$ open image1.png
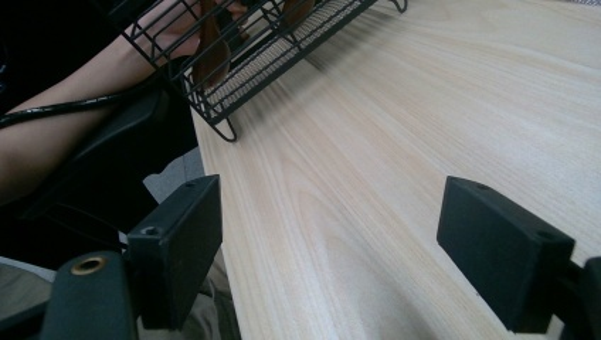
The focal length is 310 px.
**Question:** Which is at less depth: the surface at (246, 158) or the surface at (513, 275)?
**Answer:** The surface at (513, 275).

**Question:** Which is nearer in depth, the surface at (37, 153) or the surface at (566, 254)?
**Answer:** The surface at (566, 254).

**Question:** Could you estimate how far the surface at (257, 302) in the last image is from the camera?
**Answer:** 17.1 cm.

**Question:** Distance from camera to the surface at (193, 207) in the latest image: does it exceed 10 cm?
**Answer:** No.

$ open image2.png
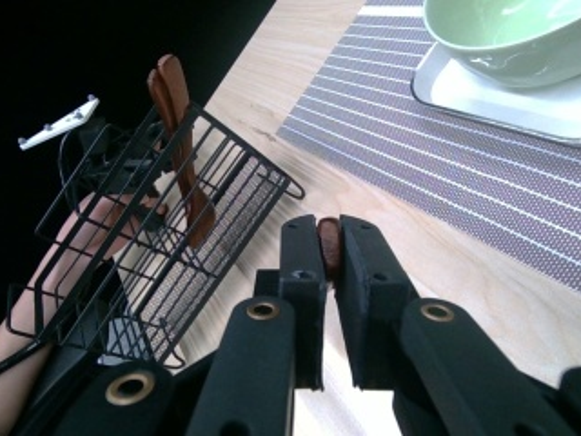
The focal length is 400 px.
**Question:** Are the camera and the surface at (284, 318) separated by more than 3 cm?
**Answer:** Yes.

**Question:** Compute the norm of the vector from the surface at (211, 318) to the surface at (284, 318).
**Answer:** 31.9 cm.

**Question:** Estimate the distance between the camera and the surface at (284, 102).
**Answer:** 44.1 cm.

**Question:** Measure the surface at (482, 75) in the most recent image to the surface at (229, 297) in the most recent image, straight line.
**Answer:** 26.5 cm.

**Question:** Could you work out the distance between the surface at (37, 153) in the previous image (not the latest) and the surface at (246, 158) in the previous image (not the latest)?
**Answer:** 26.9 cm.

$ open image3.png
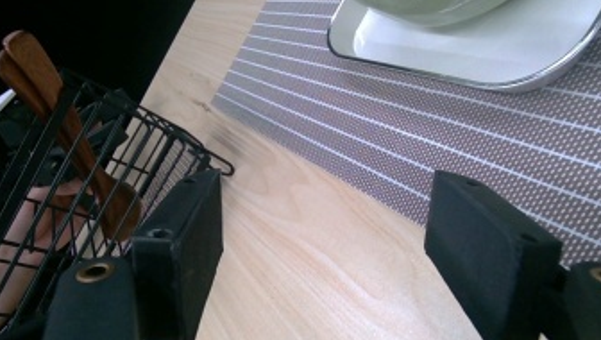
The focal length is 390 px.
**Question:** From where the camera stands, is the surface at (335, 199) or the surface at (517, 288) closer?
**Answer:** The surface at (517, 288).

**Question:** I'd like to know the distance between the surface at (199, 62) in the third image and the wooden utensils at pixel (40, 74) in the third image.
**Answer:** 24.8 cm.

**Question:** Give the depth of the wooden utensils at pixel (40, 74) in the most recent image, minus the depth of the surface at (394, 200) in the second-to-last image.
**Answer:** -8.2 cm.

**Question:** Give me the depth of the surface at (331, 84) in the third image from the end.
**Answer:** 26.2 cm.

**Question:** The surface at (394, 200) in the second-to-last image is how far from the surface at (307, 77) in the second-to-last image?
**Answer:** 20.8 cm.

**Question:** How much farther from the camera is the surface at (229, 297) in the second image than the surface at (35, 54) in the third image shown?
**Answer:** 16.3 cm.

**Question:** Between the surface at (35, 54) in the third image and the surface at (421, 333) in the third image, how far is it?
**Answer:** 23.5 cm.

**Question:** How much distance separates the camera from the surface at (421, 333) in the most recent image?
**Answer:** 16.6 cm.

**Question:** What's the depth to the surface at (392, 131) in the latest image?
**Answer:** 21.4 cm.

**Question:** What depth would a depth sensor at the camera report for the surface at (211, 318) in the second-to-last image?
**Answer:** 36.8 cm.

